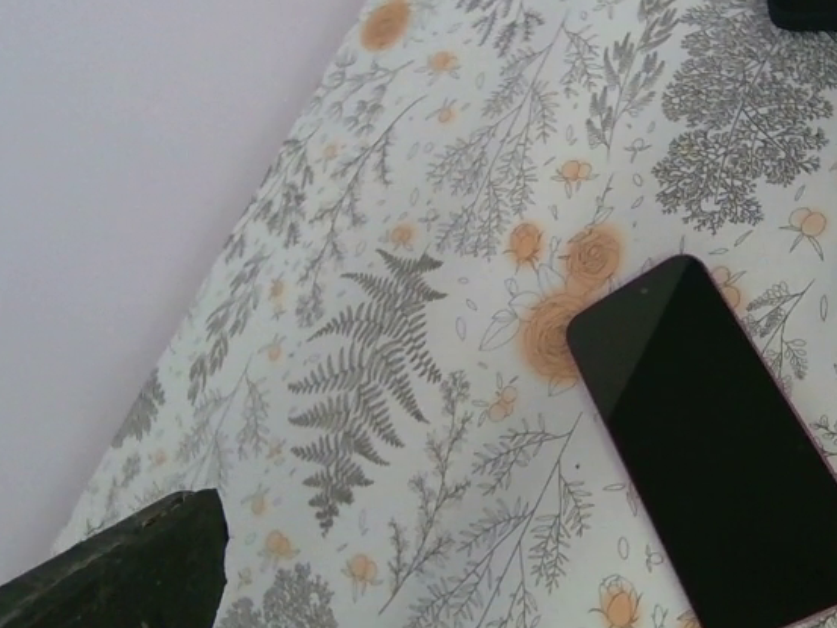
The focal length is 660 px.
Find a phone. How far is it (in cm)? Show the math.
Position in the image: (740, 494)
Endpoints: (636, 488), (794, 412)
Apparent span = sqrt((794 - 636)^2 + (488 - 412)^2) = 175 px
True span: about 6.9 cm
Depth = focal length * true span / apparent span = 660 * 6.9 / 175 = 26.0 cm
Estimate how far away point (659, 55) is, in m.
0.34
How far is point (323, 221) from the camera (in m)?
0.41
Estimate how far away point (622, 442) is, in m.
0.28
